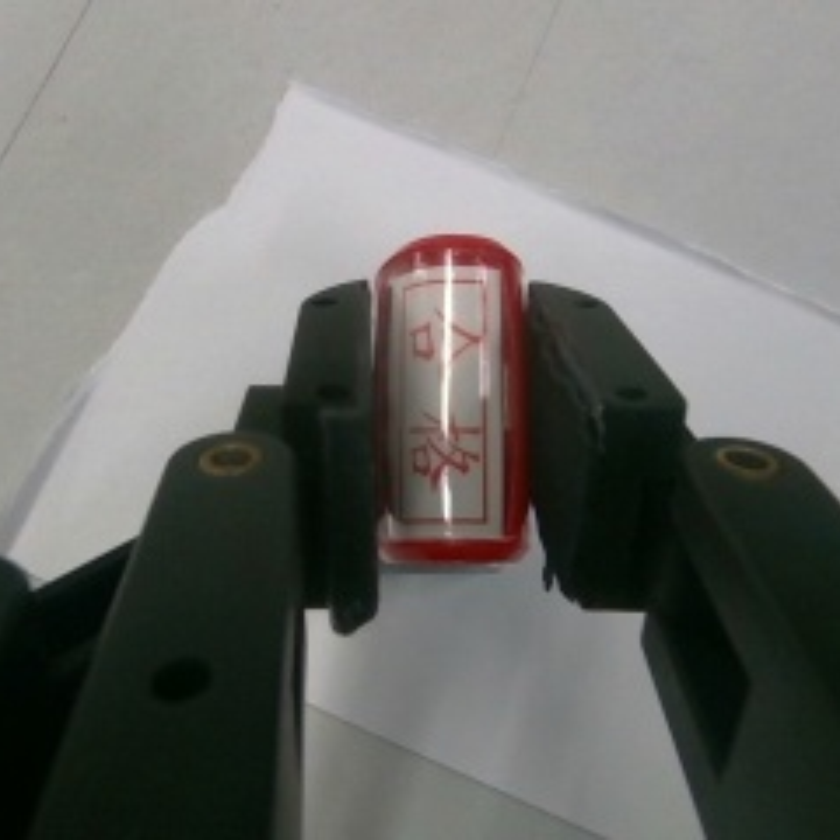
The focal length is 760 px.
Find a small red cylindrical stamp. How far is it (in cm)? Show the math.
Position in the image: (449, 285)
Edge pixels: (451, 236), (451, 561)
Apparent size = 561 − 236 = 325 px
Physical size ≈ 4.6 cm
Distance from the camera = focal length × physical size / apparent size = 760 × 4.6 / 325 = 10.8 cm
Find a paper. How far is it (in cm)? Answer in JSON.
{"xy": [495, 677], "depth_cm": 13.7}
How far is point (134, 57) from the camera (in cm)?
15.7
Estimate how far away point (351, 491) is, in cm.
8.7
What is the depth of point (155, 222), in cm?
15.1
